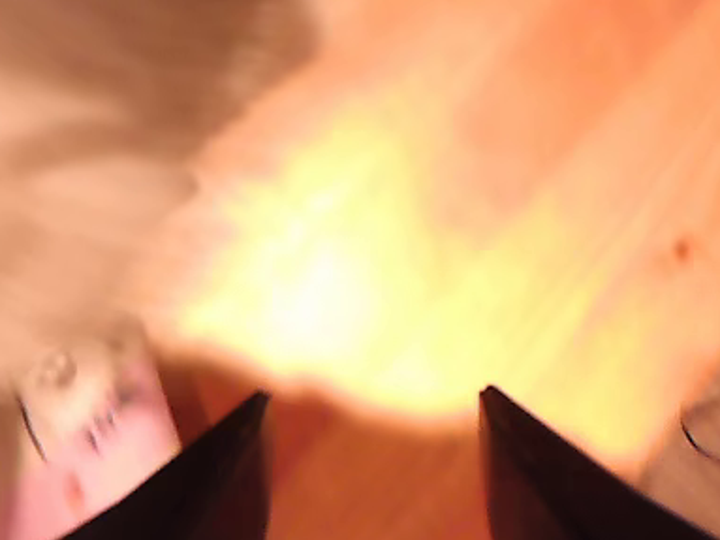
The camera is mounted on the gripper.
camera to the blurred towel at (x=15, y=51) distance pls
(in cm)
Answer:
~24.7 cm
Give me the depth of the spot at pixel (x=140, y=104). (in cm)
Answer:
~25.6 cm
Work out how far the spot at pixel (x=399, y=482) is from the camera's viewpoint. (in cm)
Answer:
~26.1 cm
In terms of distance from the camera, does the spot at pixel (x=162, y=241) exceed the spot at pixel (x=576, y=251)? Write 1 for yes and 0 for no.
Answer:
0
Guess how far the spot at pixel (x=350, y=27) is from the lens. (in cm)
Answer:
~28.1 cm
If you stretched a string from the spot at pixel (x=399, y=482) straight to the spot at pixel (x=140, y=104), how long would it be, in cm?
Answer:
~13.9 cm
Judging from the image, how far is the spot at pixel (x=576, y=251) from the blurred towel at (x=15, y=51), in cm?
Answer:
~19.0 cm
I want to know how far the spot at pixel (x=241, y=85) is from the camera. (in cm)
Answer:
~26.6 cm
